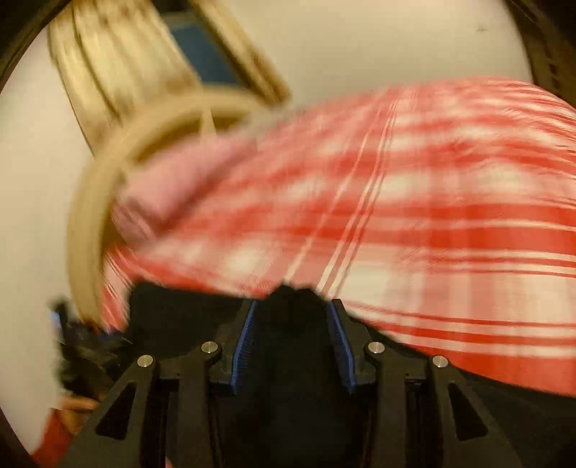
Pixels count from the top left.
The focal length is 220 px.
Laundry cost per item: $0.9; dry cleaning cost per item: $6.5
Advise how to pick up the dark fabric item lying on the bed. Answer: Pinch a raised fold of the fabric gently between the fingers and lift it slowly so that it doesn't snag.
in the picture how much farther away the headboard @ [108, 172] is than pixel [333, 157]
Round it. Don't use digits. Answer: Thirty-four centimetres.
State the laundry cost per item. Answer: $0.9 per item
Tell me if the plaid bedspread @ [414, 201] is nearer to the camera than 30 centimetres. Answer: Yes.
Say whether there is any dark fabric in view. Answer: Yes, there is.
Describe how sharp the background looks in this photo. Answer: The background is blurry and out of focus.
